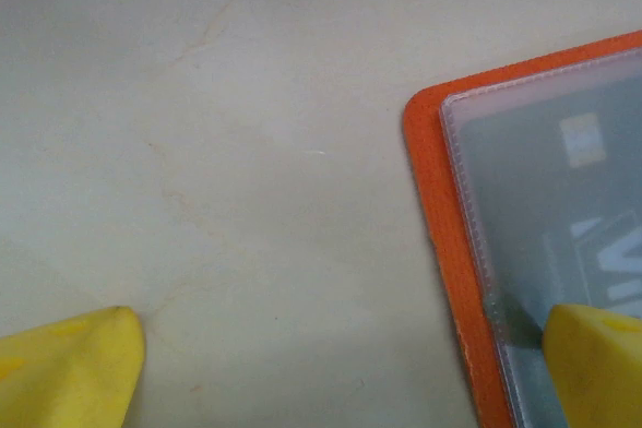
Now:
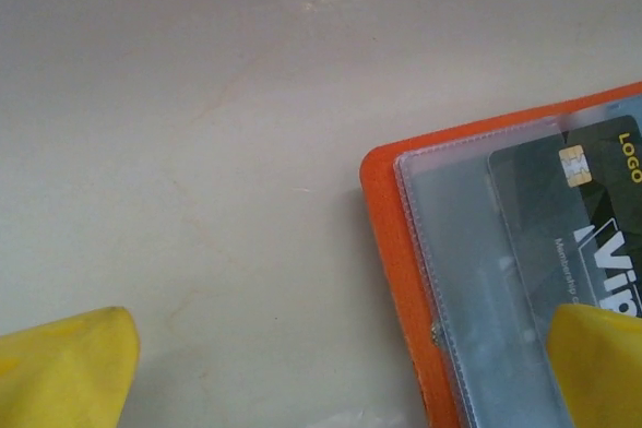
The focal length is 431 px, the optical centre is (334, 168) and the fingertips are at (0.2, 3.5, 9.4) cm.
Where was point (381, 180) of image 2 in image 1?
[426, 128]
